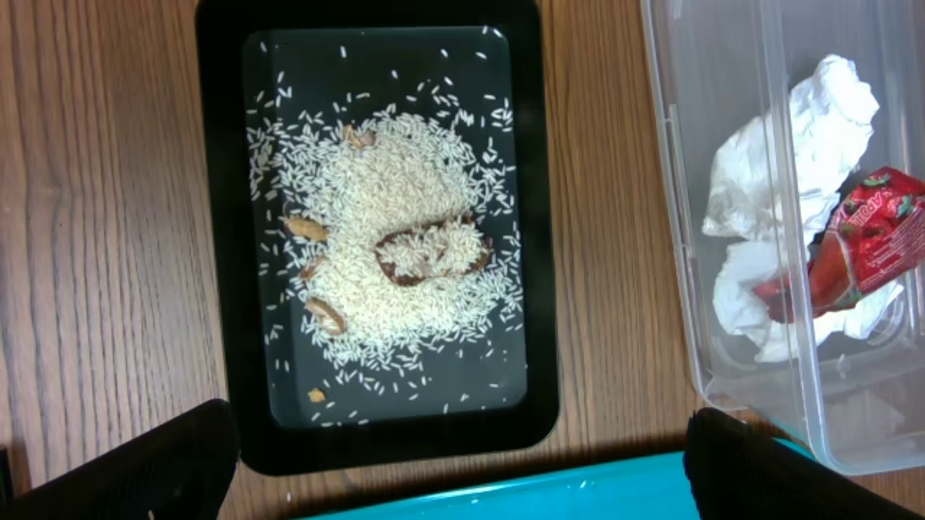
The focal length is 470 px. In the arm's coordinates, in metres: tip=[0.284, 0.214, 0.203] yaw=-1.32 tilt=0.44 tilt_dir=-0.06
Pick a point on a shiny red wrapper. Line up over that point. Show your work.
Shiny red wrapper: at (872, 250)
Going straight down, the gripper lands at: (416, 303)
Offset right in the image ≈ 0.293 m
Offset up in the image ≈ 0.035 m
Image right, in the arm's axes = (cos(yaw), sin(yaw)) = (cos(-1.32), sin(-1.32)) = (0.248, -0.969)
Image up, in the arm's axes = (-sin(yaw), cos(yaw)) = (0.969, 0.248)
Move = offset right × image right + offset up × image up = 0.293 × (0.248, -0.969) + 0.035 × (0.969, 0.248) = (0.107, -0.275) m
Goal = tip + move = (0.284, 0.214) + (0.107, -0.275) = (0.391, -0.061) m
Distance to move = √(0.107² + (-0.275)²) = 0.295 m
Lined up before moving (within 0.02 m)? 0.295 ≥ 0.02, so no
